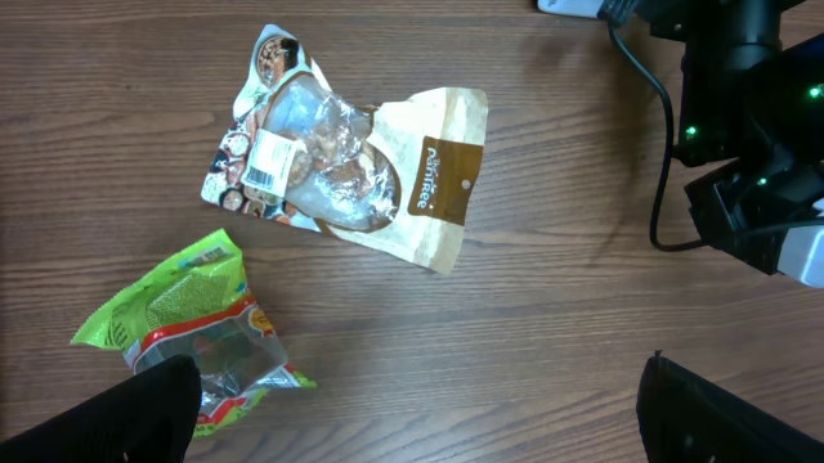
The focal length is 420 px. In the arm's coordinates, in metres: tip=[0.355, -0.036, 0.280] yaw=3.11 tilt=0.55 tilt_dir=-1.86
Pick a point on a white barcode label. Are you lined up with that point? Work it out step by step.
White barcode label: pixel (267, 165)
Where the gripper would land: (362, 291)
Error right in the picture ≈ -0.081 m
Error up in the picture ≈ 0.105 m
Picture right, in the arm's axes = (cos(yaw), sin(yaw)) = (cos(3.11), sin(3.11)) = (-1.000, 0.032)
Picture up, in the arm's axes = (-sin(yaw), cos(yaw)) = (-0.032, -1.000)
Move = error right * picture right + error up * picture up = -0.081 * (-1.000, 0.032) + 0.105 * (-0.032, -1.000) = (0.078, -0.108) m
New position = tip + move = (0.355, -0.036) + (0.078, -0.108) = (0.433, -0.144) m
Length of the move = sqrt(0.078^2 + (-0.108)^2) = 0.133 m
Lined up (within 0.02 m)? 0.133 >= 0.02, so no
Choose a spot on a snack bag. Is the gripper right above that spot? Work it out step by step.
Snack bag: pixel (358, 174)
Where the gripper would land: (362, 291)
Error right in the picture ≈ -0.007 m
Error up in the picture ≈ 0.102 m
Picture right, in the arm's axes = (cos(yaw), sin(yaw)) = (cos(3.11), sin(3.11)) = (-1.000, 0.032)
Picture up, in the arm's axes = (-sin(yaw), cos(yaw)) = (-0.032, -1.000)
Move = error right * picture right + error up * picture up = -0.007 * (-1.000, 0.032) + 0.102 * (-0.032, -1.000) = (0.004, -0.102) m
New position = tip + move = (0.355, -0.036) + (0.004, -0.102) = (0.359, -0.138) m
Length of the move = sqrt(0.004^2 + (-0.102)^2) = 0.102 m
Lined up (within 0.02 m)? 0.102 >= 0.02, so no
